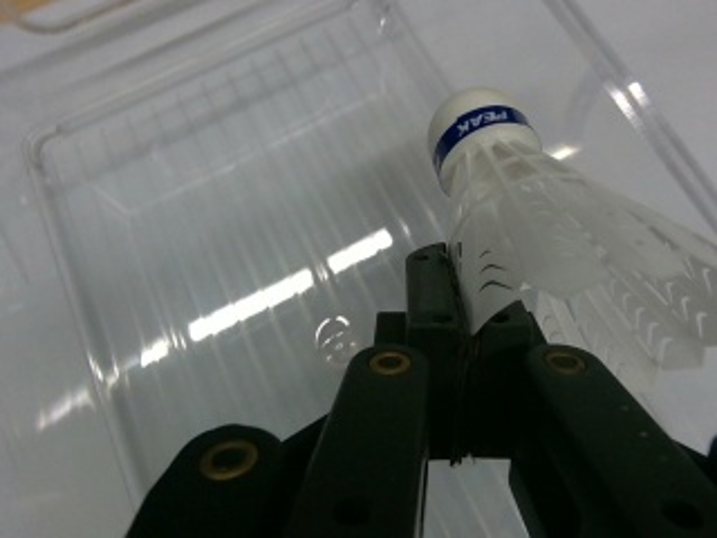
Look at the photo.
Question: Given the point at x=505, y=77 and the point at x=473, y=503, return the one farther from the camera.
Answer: point at x=505, y=77

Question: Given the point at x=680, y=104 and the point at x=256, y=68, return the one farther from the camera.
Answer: point at x=256, y=68

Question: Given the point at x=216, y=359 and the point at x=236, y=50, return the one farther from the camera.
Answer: point at x=236, y=50

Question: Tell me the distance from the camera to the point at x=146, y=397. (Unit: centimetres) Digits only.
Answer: 16.4

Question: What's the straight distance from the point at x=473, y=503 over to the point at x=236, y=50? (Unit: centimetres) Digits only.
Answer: 18.1

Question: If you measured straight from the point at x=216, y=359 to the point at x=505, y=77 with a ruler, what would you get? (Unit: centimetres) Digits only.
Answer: 14.2

